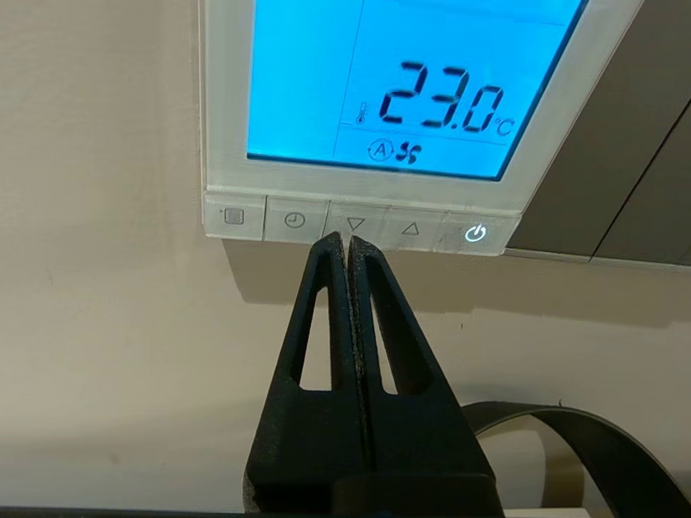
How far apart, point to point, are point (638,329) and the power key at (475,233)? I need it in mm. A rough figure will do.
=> ~117 millimeters
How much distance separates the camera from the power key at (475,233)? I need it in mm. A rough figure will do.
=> ~138 millimeters
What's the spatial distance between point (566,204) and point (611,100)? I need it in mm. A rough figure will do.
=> ~30 millimeters
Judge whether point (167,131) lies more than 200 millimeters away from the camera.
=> no
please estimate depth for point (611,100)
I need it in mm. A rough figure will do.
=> ~119 millimeters
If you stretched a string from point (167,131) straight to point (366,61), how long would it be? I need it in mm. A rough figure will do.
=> ~58 millimeters
